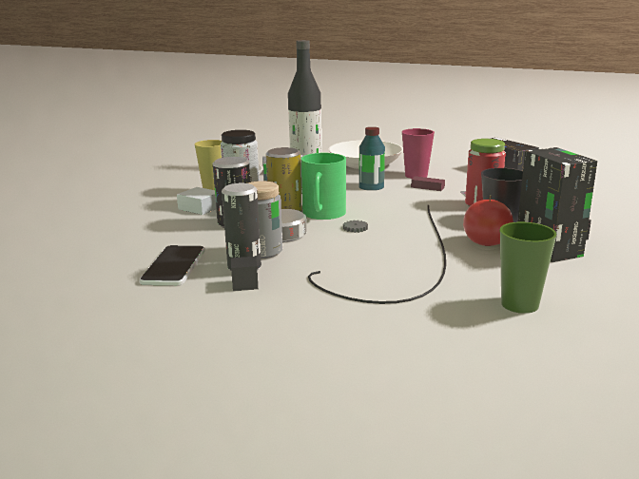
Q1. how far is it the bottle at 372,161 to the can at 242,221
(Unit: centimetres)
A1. 48.2

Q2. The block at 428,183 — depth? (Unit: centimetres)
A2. 138.4

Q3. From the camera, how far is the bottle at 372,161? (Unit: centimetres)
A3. 136.5

